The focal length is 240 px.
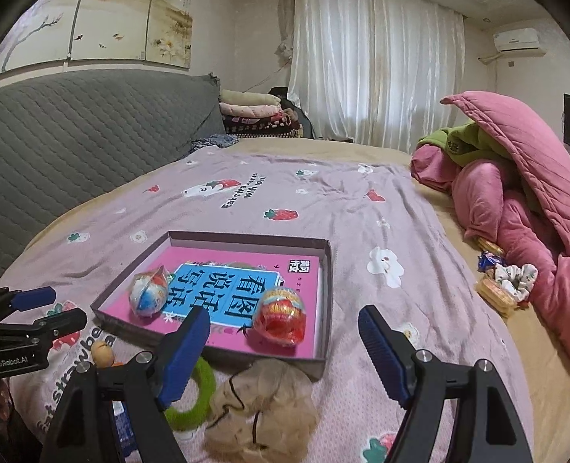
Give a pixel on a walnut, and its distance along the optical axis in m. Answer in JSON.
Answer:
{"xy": [102, 354], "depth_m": 0.176}

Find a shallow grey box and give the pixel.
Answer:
(326,269)

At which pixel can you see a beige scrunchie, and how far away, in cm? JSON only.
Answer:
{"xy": [265, 407], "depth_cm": 13.5}

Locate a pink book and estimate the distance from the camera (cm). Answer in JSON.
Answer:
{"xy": [299, 273], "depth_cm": 34.3}

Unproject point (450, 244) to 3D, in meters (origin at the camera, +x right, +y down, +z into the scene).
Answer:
(0.365, 0.022, 0.425)

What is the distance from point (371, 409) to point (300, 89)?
9.347 ft

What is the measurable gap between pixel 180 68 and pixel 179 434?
2.099 meters

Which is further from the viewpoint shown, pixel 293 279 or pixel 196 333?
pixel 293 279

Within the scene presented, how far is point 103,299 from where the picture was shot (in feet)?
0.813

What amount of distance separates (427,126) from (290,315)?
9.985 ft

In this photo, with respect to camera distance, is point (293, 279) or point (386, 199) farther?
point (386, 199)

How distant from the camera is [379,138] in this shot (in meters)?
2.469

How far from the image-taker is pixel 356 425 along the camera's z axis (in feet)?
0.476

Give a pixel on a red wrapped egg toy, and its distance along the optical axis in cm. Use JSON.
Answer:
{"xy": [282, 315], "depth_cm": 21.0}

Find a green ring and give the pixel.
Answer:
(197, 394)

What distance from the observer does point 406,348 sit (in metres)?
0.074

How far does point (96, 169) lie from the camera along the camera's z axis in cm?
68.1

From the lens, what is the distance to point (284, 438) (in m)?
0.113

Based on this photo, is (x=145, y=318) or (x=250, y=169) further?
(x=250, y=169)

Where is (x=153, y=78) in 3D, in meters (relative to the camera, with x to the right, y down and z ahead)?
(-0.724, -0.866, 0.947)

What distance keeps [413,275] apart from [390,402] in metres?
0.222

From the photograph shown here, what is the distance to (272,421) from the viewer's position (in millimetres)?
120

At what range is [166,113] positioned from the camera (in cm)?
108.9
